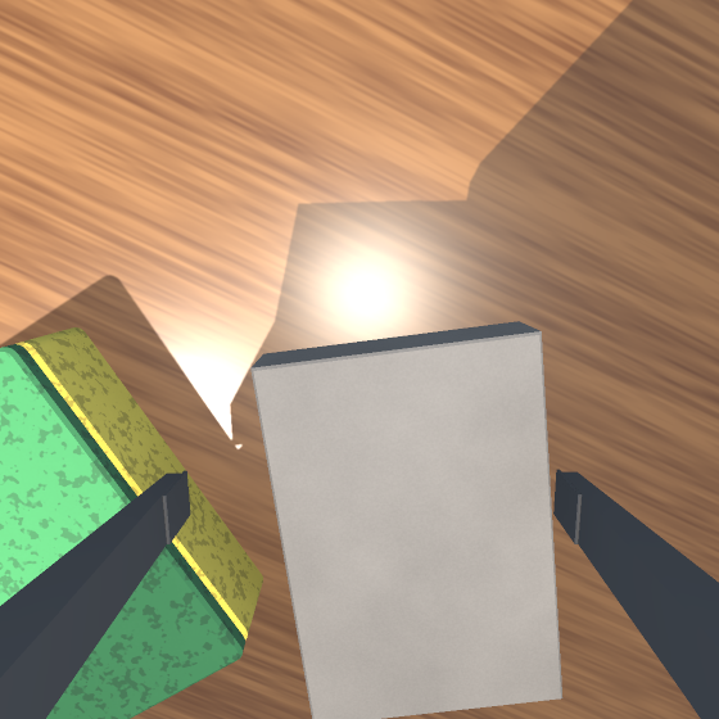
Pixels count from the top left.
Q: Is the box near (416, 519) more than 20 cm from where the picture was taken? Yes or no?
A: No.
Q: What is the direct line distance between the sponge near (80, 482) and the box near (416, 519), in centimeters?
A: I'd say 9.4 cm.
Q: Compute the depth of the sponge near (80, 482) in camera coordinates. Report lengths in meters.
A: I'd estimate 0.139 m.
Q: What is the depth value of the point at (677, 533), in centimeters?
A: About 18.4 cm.
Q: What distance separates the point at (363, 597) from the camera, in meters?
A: 0.163 m, roughly.
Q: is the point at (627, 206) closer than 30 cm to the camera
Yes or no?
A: Yes.
